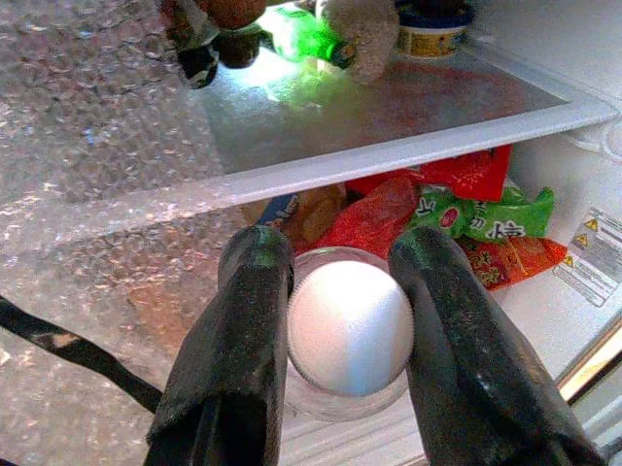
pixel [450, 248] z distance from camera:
0.09 metres.
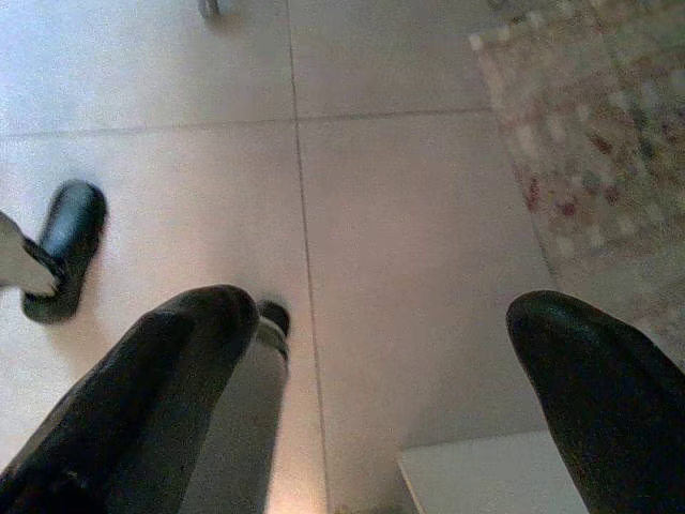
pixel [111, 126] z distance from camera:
0.55 metres.
